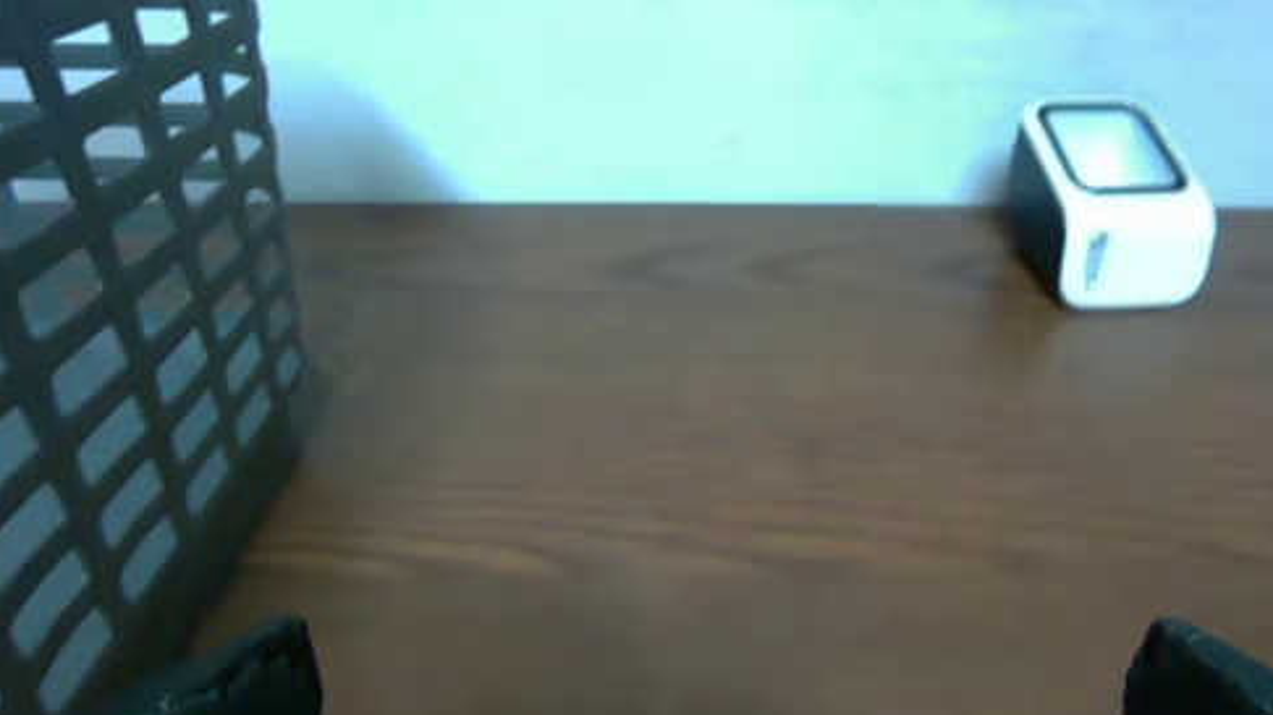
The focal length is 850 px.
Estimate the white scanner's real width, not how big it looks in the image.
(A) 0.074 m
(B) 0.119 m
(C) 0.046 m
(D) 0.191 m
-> B
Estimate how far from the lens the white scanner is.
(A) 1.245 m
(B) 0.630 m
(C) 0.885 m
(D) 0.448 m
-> D
